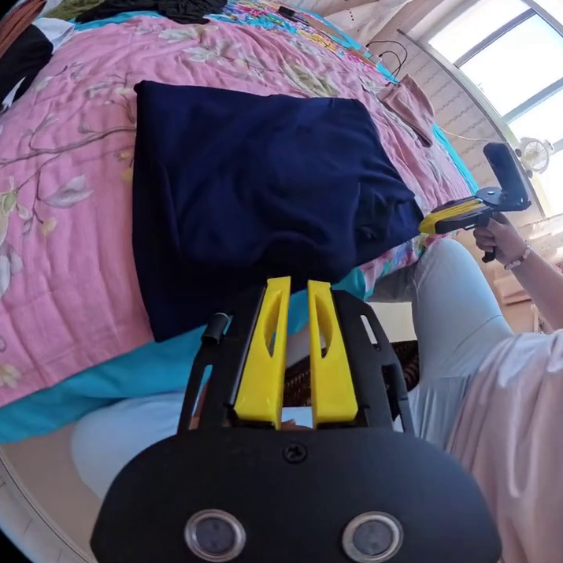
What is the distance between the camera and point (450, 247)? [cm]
41.7 cm

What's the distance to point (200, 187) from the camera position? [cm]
20.2 cm

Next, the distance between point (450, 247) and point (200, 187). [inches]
20.4 in

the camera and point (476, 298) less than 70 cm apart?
Yes

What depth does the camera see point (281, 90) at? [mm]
343 mm

